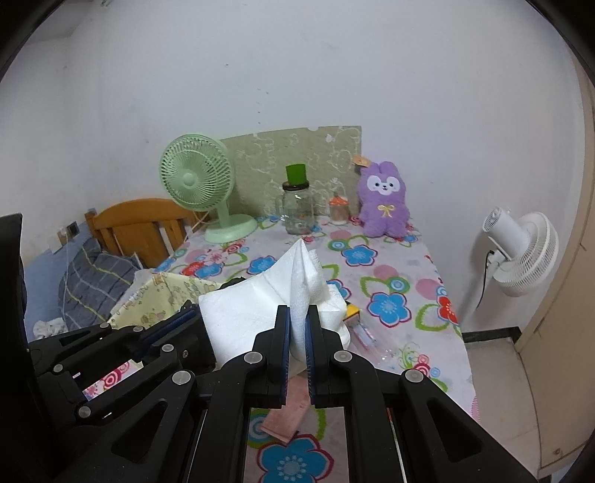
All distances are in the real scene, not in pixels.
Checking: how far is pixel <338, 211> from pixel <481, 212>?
53 centimetres.
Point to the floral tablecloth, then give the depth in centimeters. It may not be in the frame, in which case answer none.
<405, 282>, 42 centimetres
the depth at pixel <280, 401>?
7 centimetres.
